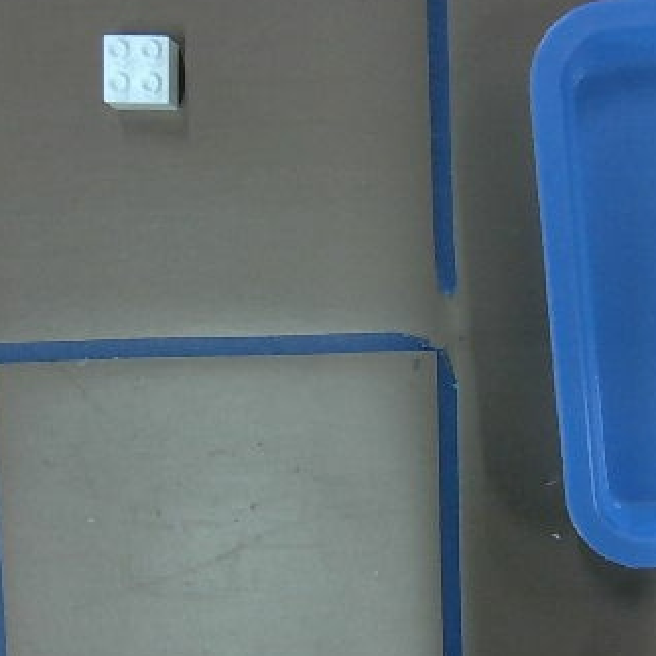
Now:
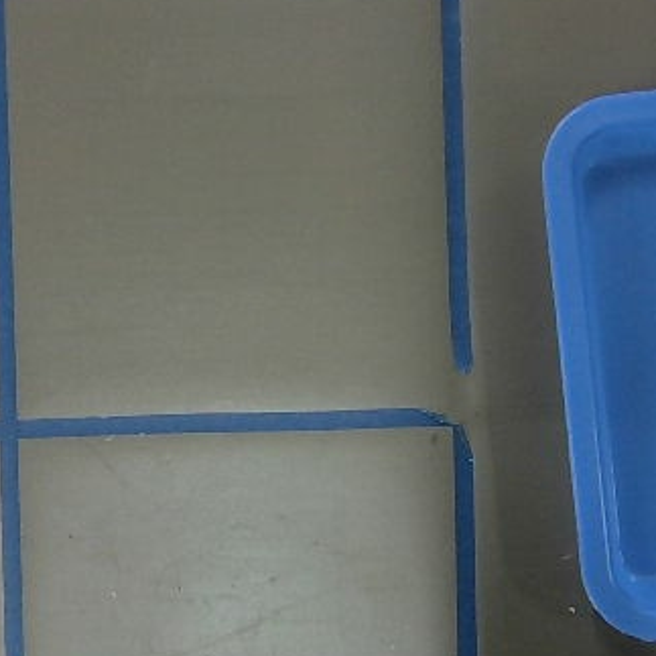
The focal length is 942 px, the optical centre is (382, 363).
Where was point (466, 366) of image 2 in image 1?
[449, 288]
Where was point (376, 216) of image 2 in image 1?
[357, 130]
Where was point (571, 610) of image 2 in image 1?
[555, 536]
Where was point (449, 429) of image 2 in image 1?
[432, 354]
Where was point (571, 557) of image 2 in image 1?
[556, 483]
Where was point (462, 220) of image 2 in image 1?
[446, 134]
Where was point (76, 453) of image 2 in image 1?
[49, 378]
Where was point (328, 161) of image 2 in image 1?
[305, 71]
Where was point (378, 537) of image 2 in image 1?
[360, 463]
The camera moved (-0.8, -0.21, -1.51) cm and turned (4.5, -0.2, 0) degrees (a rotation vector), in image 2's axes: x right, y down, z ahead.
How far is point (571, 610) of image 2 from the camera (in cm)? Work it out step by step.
In image 1: (555, 536)
Lens distortion: small
Without the rotation = (555, 536) rotated by (-4.5, 0.2, 0) degrees = (562, 614)
Parallax in x = 562 - 571 = -9 px, too small to triangulate
Depth by eye ≈ 49.1 cm
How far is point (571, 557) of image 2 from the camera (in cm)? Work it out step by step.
In image 1: (556, 483)
Lens distortion: small
Without the rotation = (556, 483) rotated by (-4.5, 0.2, 0) degrees = (562, 559)
Parallax in x = 562 - 571 = -9 px, too small to triangulate
Depth by eye ≈ 49.1 cm
